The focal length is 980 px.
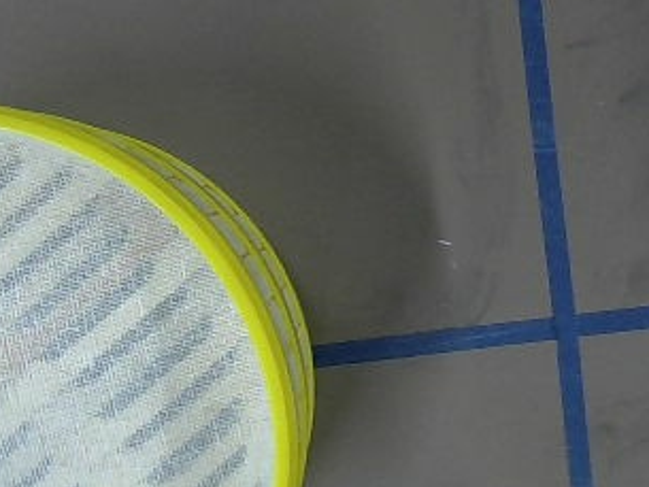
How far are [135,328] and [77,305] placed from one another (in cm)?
2.1

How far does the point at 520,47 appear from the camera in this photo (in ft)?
1.346

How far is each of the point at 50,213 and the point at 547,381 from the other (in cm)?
21.7

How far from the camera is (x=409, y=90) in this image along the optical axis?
16.29 inches

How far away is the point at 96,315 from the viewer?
0.340 meters

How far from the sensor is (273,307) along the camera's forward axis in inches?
13.26

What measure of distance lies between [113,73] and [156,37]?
0.077ft

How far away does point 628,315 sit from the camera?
1.363 feet

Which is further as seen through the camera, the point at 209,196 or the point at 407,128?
the point at 407,128

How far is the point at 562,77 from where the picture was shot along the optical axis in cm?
41.0

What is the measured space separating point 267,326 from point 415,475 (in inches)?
6.22

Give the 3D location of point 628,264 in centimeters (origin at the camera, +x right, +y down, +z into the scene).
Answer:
(13.1, 0.9, 41.4)

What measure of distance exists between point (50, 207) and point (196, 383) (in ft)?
0.252

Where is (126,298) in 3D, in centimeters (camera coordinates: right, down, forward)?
(-6.7, 1.9, 33.8)

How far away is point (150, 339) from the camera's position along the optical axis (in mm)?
339

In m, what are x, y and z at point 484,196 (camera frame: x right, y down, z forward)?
(0.068, -0.020, 0.415)

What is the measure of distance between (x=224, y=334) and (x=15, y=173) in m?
0.088

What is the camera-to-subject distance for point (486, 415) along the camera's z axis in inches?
16.61

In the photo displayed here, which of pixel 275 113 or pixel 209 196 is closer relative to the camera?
pixel 209 196

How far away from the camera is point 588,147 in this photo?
1.350ft
